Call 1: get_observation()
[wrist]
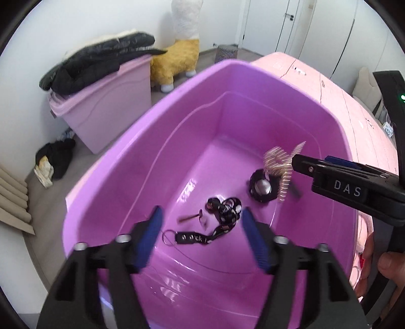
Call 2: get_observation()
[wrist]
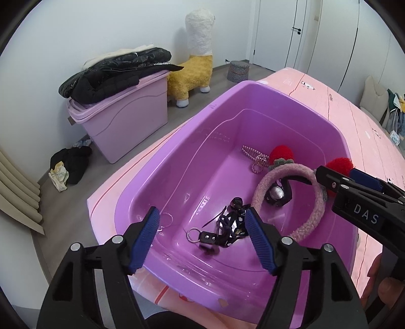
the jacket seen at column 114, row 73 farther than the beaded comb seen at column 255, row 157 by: 0.28 m.
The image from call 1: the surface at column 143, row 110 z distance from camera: 1.02 m.
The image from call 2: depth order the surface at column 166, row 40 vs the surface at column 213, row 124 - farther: The surface at column 166, row 40.
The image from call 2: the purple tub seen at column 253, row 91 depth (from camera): 0.28 m.
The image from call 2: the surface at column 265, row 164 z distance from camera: 0.36 m.
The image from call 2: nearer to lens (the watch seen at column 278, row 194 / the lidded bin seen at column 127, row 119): The watch.
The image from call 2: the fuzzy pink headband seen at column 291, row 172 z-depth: 0.25 m.
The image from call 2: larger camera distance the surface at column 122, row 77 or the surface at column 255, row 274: The surface at column 122, row 77.
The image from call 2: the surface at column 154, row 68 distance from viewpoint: 0.78 m.
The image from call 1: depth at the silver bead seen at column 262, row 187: 0.29 m.
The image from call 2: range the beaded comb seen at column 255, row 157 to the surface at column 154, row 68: 0.84 m.
